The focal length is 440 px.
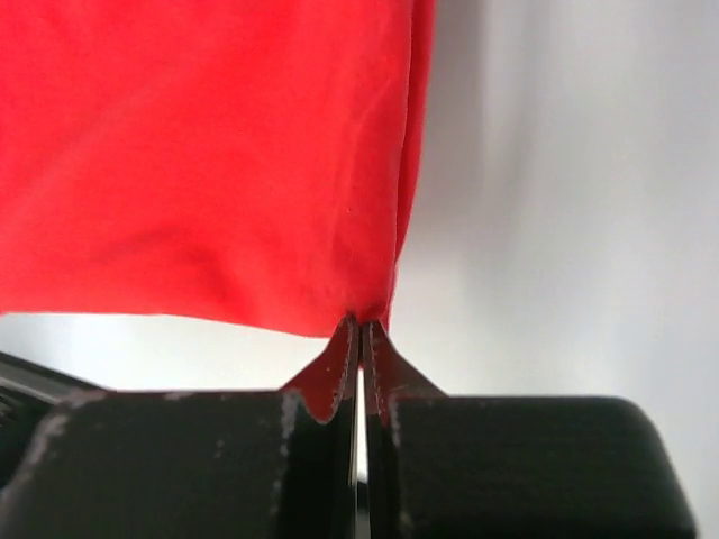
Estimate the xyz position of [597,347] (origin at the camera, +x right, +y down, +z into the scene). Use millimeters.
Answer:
(113, 36, 211)

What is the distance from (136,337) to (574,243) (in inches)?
13.85

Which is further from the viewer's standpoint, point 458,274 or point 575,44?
point 458,274

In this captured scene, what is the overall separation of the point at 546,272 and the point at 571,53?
0.094 meters

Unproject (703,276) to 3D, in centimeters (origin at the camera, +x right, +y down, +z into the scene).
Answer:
(14.0, 0.2, 18.0)

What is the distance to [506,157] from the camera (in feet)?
0.637

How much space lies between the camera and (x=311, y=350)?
0.290m

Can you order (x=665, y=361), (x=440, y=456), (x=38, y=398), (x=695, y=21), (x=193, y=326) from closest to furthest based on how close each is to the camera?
(x=440, y=456) < (x=695, y=21) < (x=665, y=361) < (x=193, y=326) < (x=38, y=398)

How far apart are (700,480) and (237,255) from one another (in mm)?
258

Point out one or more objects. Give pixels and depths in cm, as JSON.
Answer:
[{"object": "red cloth", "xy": [192, 157], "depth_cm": 22.0}]

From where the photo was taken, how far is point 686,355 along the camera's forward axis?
0.195 m

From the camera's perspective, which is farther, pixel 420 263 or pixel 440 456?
pixel 420 263

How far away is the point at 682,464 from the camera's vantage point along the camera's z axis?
0.216 m

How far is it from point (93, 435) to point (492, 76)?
19.3cm

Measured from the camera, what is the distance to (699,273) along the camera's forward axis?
18.0 cm

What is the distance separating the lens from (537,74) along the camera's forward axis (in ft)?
0.579

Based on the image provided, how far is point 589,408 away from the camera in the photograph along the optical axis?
34mm

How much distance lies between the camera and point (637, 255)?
18.7 cm
